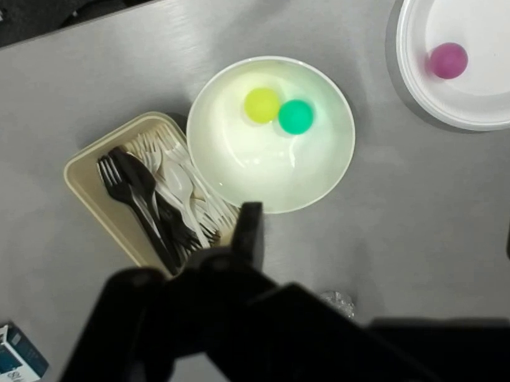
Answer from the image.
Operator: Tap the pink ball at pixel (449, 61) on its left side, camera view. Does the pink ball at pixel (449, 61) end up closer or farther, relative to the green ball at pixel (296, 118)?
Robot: farther
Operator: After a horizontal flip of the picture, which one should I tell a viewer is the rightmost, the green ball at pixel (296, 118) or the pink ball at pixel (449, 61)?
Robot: the green ball
